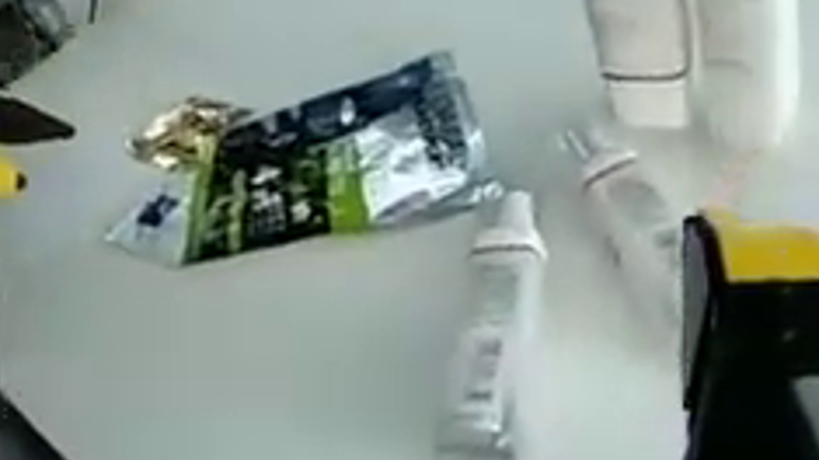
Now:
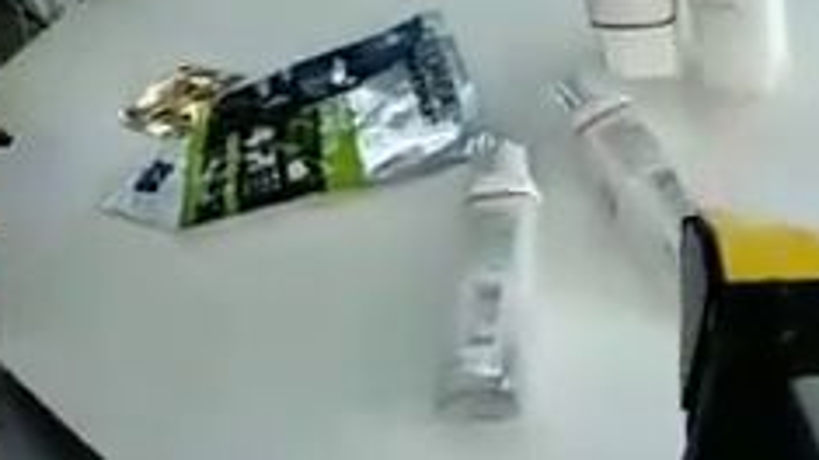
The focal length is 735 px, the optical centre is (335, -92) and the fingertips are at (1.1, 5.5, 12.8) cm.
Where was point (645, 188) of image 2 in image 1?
[650, 245]
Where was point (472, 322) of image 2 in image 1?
[471, 377]
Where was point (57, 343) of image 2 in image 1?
[52, 368]
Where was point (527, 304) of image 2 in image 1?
[528, 356]
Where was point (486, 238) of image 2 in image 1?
[488, 290]
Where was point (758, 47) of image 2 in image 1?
[766, 103]
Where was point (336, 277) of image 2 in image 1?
[337, 320]
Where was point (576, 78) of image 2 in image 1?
[585, 128]
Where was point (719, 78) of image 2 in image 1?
[727, 132]
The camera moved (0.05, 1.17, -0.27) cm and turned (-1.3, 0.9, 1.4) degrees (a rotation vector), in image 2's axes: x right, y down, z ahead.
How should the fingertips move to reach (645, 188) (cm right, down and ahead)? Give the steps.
Same point in image 1: (650, 245)
Lens distortion: too large to triangulate
Depth ≈ 22.5 cm
Right of the camera ≈ 10.7 cm
Down from the camera ≈ 9.7 cm
Offset = (right, down, depth) - fingertips = (10.7, 9.7, 22.5) - (1.1, 5.5, 12.8) = (9.6, 4.2, 9.7) cm
Between the fingers? no
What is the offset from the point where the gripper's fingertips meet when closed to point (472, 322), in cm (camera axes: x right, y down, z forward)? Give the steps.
Same point in image 1: (471, 377)
Lens distortion: too large to triangulate
Depth ≈ 20.5 cm
Right of the camera ≈ 4.4 cm
Down from the camera ≈ 13.2 cm
Offset = (right, down, depth) - fingertips = (4.4, 13.2, 20.5) - (1.1, 5.5, 12.8) = (3.3, 7.7, 7.7) cm
Between the fingers? no
